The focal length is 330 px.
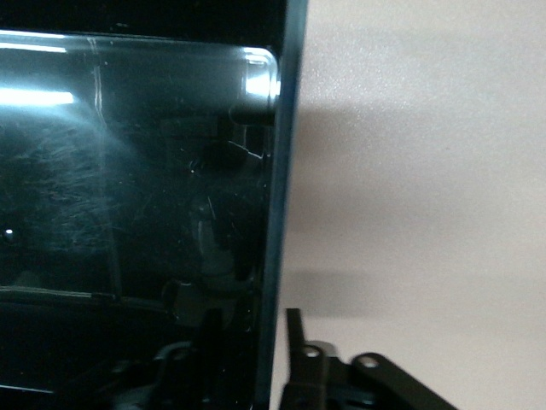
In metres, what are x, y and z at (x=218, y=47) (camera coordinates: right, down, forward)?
(-0.024, -0.068, 0.142)

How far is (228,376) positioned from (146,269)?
0.239ft

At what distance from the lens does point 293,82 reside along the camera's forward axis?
0.082 metres

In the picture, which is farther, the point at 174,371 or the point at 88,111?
the point at 88,111

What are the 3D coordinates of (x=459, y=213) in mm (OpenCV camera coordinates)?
(92, 3, 164)

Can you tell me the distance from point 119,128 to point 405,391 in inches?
6.10

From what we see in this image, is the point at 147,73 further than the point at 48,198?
No

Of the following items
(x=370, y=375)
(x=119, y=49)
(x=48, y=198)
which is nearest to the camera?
(x=370, y=375)

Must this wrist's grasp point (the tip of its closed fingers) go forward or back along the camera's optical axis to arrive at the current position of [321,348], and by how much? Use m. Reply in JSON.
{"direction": "back", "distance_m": 0.045}

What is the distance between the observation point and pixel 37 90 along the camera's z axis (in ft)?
0.497

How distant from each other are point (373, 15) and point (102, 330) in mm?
213

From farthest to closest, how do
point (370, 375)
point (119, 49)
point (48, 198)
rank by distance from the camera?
point (48, 198)
point (119, 49)
point (370, 375)

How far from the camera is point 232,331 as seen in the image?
0.584 feet

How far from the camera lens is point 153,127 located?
0.503ft

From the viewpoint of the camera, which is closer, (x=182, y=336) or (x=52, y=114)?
(x=52, y=114)

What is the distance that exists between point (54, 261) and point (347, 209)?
159mm

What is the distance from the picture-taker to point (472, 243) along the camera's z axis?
16.8 cm

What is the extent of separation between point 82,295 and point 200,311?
6.6cm

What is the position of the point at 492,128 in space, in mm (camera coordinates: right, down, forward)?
(102, -36, 153)

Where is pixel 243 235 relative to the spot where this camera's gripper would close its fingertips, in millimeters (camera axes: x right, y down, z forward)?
(-5, -45, 2)

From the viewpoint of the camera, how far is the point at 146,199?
0.537 feet

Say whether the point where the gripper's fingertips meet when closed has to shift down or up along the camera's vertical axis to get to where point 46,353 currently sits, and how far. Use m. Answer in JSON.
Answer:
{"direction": "down", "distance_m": 0.026}

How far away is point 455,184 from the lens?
0.161 metres

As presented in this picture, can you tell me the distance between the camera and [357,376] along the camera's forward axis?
10.6cm

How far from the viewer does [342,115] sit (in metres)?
0.156

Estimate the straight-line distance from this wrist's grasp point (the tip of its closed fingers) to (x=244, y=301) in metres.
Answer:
0.016

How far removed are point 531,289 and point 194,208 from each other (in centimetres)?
18.0
